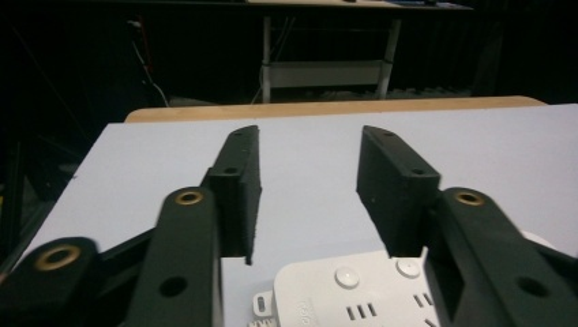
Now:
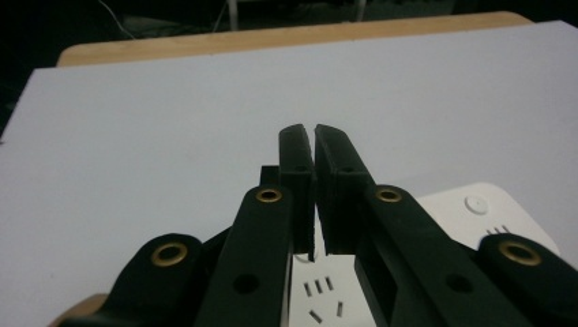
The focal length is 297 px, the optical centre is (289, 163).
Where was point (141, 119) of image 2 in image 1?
[191, 165]
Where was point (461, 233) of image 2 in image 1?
hidden
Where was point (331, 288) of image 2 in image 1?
[374, 314]
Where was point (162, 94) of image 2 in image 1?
[211, 147]
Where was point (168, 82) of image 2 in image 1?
[216, 138]
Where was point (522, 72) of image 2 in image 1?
[545, 144]
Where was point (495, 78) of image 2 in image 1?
[519, 147]
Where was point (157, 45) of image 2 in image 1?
[207, 111]
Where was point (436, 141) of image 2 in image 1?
hidden
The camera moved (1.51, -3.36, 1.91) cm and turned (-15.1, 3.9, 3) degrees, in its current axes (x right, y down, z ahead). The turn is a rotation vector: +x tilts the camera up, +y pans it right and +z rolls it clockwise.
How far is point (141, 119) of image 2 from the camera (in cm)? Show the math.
Same point in image 1: (191, 165)
Lens distortion: small
Without the rotation = (191, 165) rotated by (15.1, -3.9, -3) degrees = (162, 90)
Parallax in y = 90 - 119 = -29 px
Pixels from centre = 90 - 163 = -73 px
Depth = (focal length * move down - pixels from centre * move ahead) / parallax = (297 * (-3.36) - (-73) * 1.91) / (-29) = (-997.92 - (-139.43)) / (-29) = -858.49 / (-29) = 29.6 cm
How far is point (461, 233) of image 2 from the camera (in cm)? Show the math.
Same point in image 1: hidden, so can't triangulate
Depth ≈ 19.2 cm
